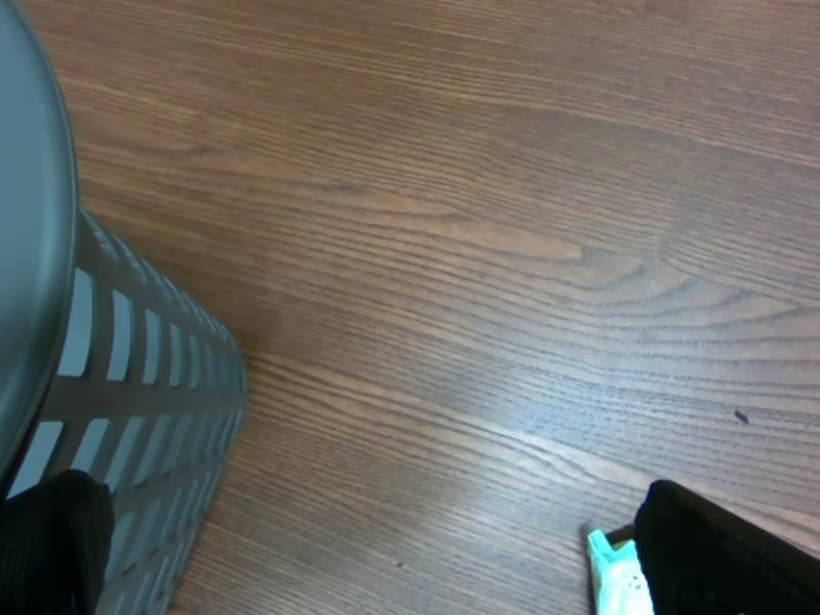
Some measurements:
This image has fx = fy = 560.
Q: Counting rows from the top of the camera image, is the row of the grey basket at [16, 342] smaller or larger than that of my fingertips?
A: smaller
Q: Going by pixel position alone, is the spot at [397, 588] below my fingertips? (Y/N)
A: Y
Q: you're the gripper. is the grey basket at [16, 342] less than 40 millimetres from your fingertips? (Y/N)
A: N
